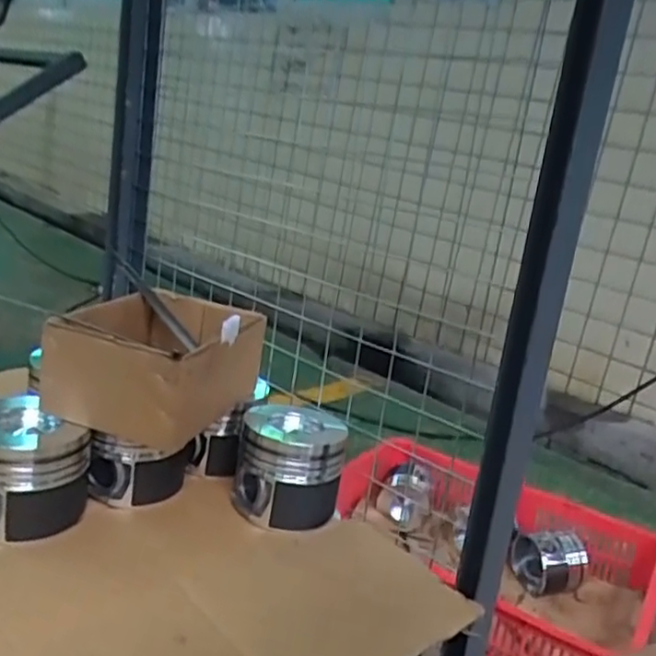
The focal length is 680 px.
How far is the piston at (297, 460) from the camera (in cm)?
72.2
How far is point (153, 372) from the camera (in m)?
0.653
